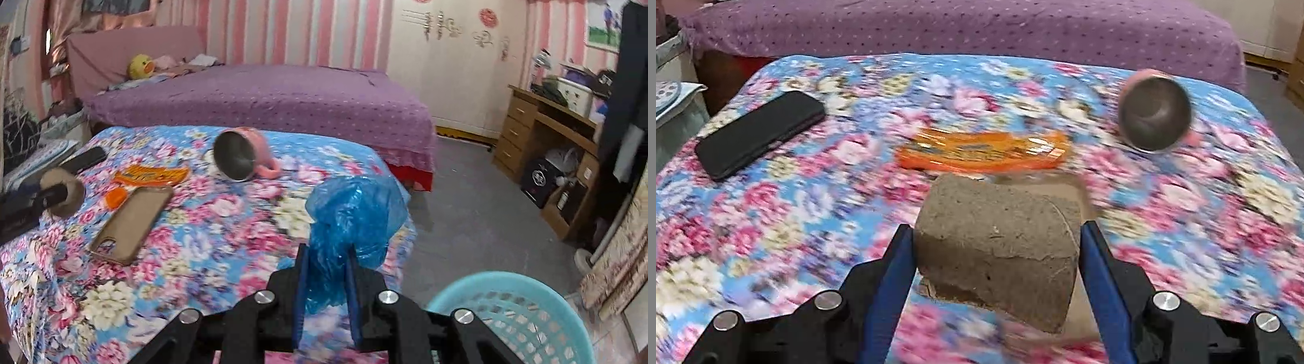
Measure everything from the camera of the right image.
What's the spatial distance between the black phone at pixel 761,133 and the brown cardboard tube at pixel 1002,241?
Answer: Roughly 32.3 cm in a straight line.
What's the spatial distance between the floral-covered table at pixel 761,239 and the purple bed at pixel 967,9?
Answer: Roughly 88.0 cm in a straight line.
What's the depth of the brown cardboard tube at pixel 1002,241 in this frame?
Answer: 11.3 cm, roughly.
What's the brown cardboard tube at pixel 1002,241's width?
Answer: About 5.3 cm.
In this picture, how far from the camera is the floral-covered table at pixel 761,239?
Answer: Somewhere near 22.8 cm.
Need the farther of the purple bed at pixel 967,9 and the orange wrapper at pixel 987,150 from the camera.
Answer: I think the purple bed.
